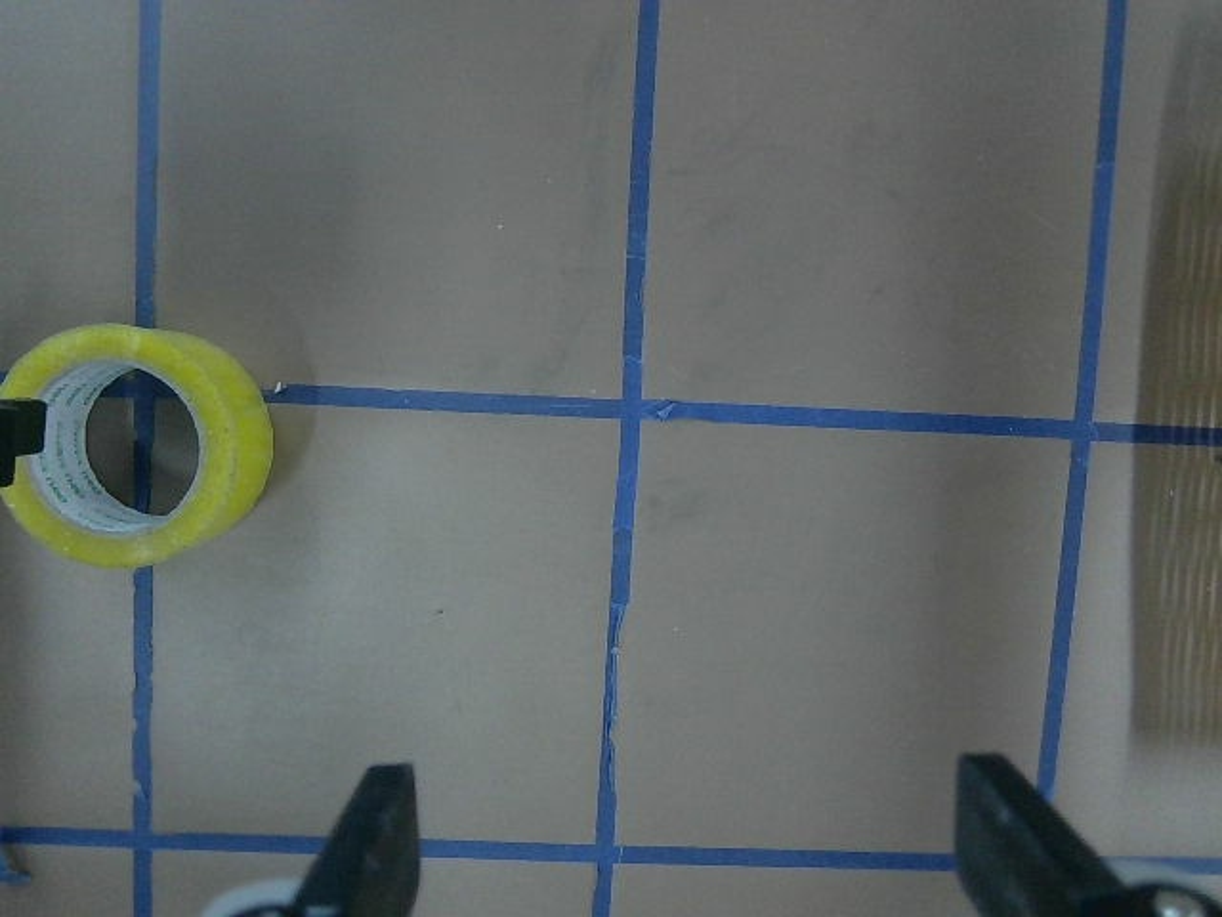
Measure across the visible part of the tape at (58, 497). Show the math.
Actual size ~ 10.8 cm
Edge pixels: (136, 329), (136, 566)
Apparent size = 566 - 329 = 237 px
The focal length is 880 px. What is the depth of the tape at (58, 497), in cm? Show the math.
Distance = focal length * actual size / apparent size = 880 * 10.8 / 237 = 40.1 cm
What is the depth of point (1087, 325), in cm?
45.9
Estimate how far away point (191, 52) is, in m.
0.430
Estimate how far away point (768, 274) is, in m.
0.450
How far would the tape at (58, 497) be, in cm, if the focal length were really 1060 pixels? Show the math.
Distance = focal length * actual size / apparent size = 1060 * 10.8 / 237 = 48.3 cm
